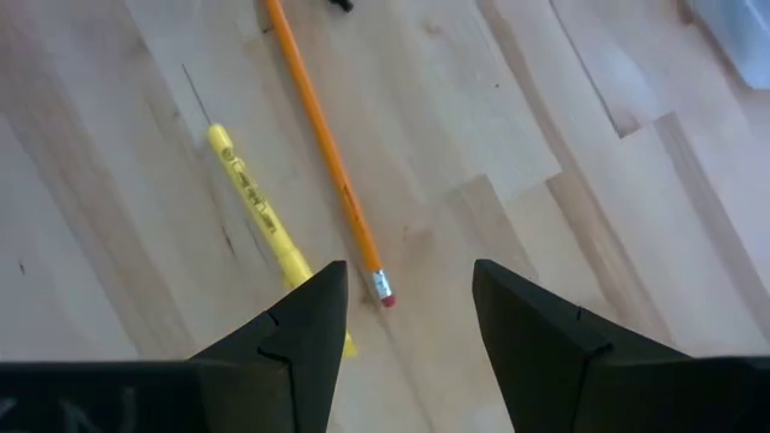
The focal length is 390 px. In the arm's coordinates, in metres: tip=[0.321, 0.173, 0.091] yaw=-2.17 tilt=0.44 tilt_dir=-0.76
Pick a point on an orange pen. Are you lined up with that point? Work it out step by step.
Orange pen: at (365, 239)
Going straight down, the gripper lands at: (389, 262)
Error right in the picture ≈ -0.014 m
Error up in the picture ≈ 0.011 m
Picture right, in the arm's axes = (cos(yaw), sin(yaw)) = (cos(-2.17), sin(-2.17)) = (-0.564, -0.826)
Picture up, in the arm's axes = (-sin(yaw), cos(yaw)) = (0.826, -0.564)
Move = error right × picture right + error up × picture up = -0.014 × (-0.564, -0.826) + 0.011 × (0.826, -0.564) = (0.017, 0.005) m
Target = tip + move = (0.321, 0.173) + (0.017, 0.005) = (0.338, 0.178) m
Length of the move = √(0.017² + 0.005²) = 0.018 m
Lined up (within 0.02 m)? 0.018 < 0.02, so yes
